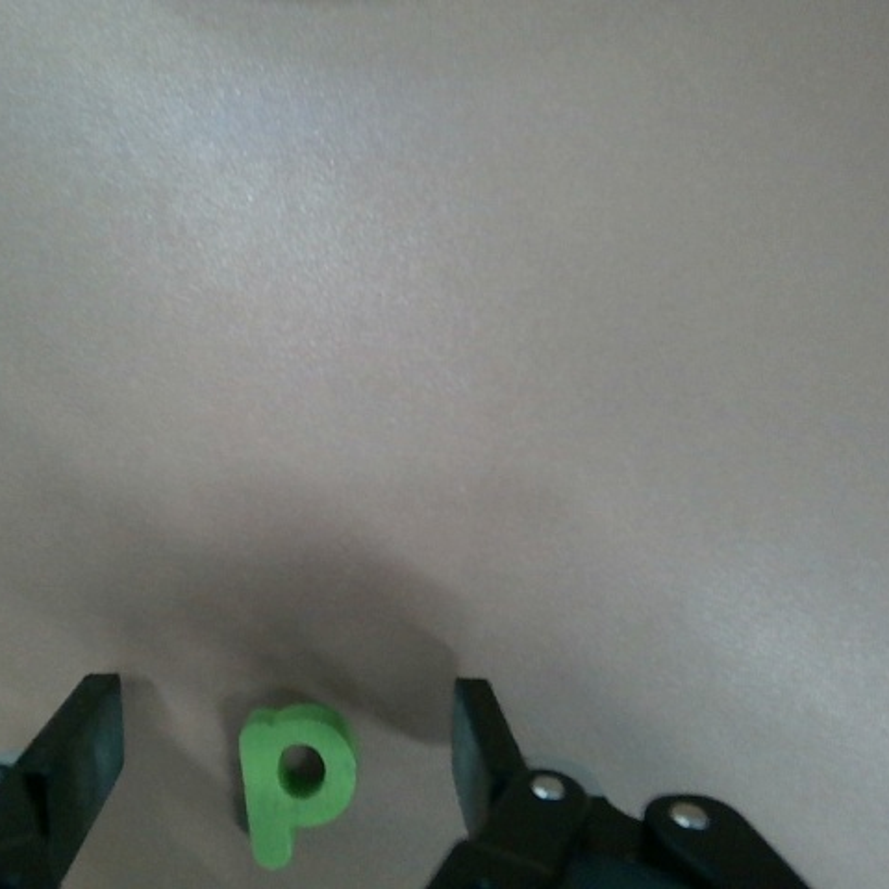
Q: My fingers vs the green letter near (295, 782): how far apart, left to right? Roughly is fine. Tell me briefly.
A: 1mm to the right or so.
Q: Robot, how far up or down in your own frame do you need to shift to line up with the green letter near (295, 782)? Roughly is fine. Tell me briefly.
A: 12mm down in the tool frame.
